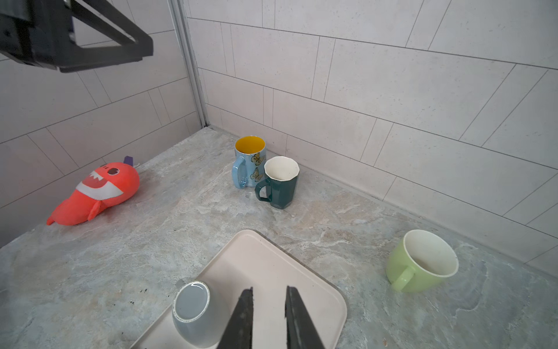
remaining gripper advance to the dark green mug seen at (x=282, y=169):
405 mm
the light green mug seen at (x=431, y=261) distance (gripper tips):
409 mm
sideways alignment to the dark green mug seen at (x=282, y=169):
right 38 mm
